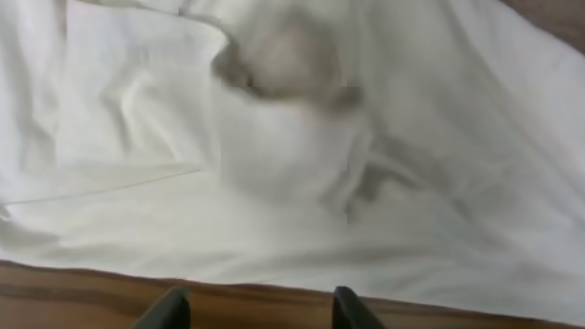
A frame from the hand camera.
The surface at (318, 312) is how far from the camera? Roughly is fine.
Its depth is about 29 cm.

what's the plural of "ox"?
oxen

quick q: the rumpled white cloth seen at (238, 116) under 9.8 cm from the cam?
no

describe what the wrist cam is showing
A rumpled white garment or cloth is spread over a brown wooden surface, with two dark gripper fingertips at the bottom edge of the frame.

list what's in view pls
A white cloth or garment, a brown wooden surface and two dark gripper tips.

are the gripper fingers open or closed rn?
open, with a gap between them

